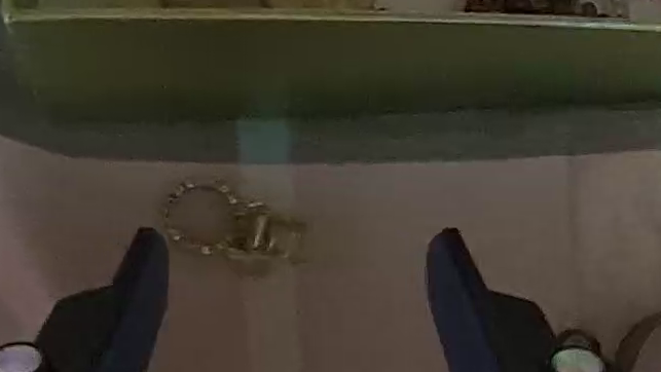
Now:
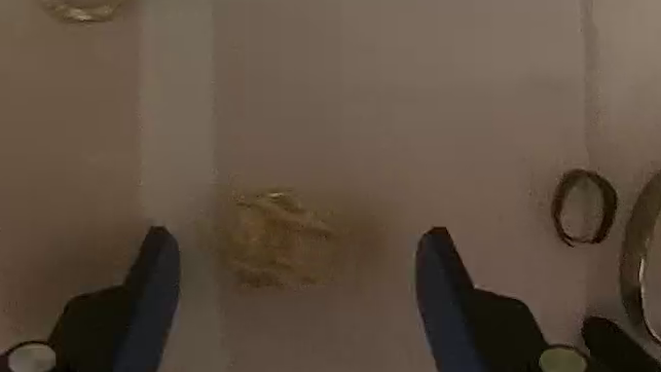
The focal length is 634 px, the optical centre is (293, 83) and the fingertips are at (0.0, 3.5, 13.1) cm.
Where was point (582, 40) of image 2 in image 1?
[570, 230]
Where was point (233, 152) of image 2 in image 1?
[314, 338]
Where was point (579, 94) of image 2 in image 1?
[569, 272]
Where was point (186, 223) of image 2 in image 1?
out of view
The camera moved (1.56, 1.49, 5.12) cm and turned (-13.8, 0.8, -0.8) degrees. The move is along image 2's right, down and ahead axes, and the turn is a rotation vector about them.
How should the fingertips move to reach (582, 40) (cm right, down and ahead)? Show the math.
Same point in image 1: (570, 230)
Lens distortion: too large to triangulate
Depth by eye ≈ 15.9 cm
Right of the camera ≈ 7.8 cm
Down from the camera ≈ -1.2 cm
From the fingertips = (right, down, depth) − fingertips = (7.8, -1.2, 15.9) − (0.0, 3.5, 13.1) = (7.8, -4.7, 2.8) cm
Between the fingers? no
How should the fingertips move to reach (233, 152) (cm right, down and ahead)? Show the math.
Same point in image 1: (314, 338)
Lens distortion: significant, but it mostly cancels in the depth
With the camera's turn undone = (314, 338) rotated by (13.8, -0.8, 0.8) degrees = (302, 173)
Disparity in x = 302 − 233 = 69 px
Pixels from centre = 302 − 293 = 9 px
Depth = (focal length × move right − pixels from centre × move ahead) ÷ disparity = (634 × 1.56 − 9 × 5.12) ÷ 69 = (989.04 − 46.08) ÷ 69 = 942.96 ÷ 69 = 13.7 cm
Right of the camera = (x − centre x) × depth ÷ focal length = (233 − 293) × 13.7 ÷ 634 = -1.3 cm
Down from the camera = (y − centre y) × depth ÷ focal length = (152 − 83) × 13.7 ÷ 634 = 1.5 cm
From the fingertips = (right, down, depth) − fingertips = (-1.3, 1.5, 13.7) − (0.0, 3.5, 13.1) = (-1.3, -2.0, 0.6) cm
Between the fingers? maybe
